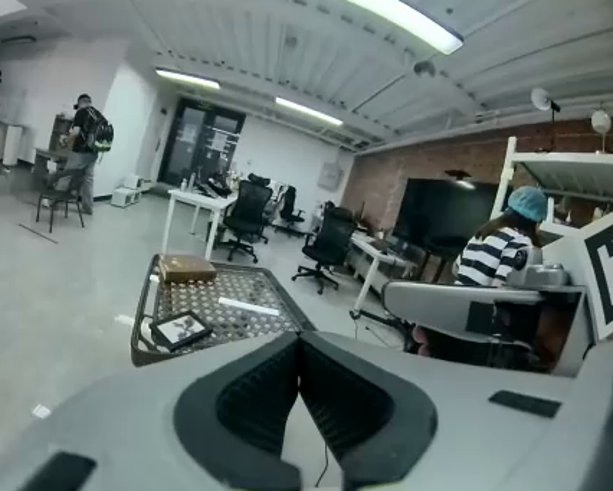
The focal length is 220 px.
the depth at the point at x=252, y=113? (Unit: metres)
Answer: 4.48m
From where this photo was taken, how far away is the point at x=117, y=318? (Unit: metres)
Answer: 1.14m
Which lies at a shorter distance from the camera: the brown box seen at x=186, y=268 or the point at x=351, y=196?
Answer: the brown box seen at x=186, y=268
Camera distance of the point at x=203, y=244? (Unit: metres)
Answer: 2.92m
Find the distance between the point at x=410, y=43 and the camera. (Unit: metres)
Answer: 1.51m
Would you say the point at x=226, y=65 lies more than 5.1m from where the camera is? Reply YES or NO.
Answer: NO
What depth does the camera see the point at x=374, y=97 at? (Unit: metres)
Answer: 2.81m
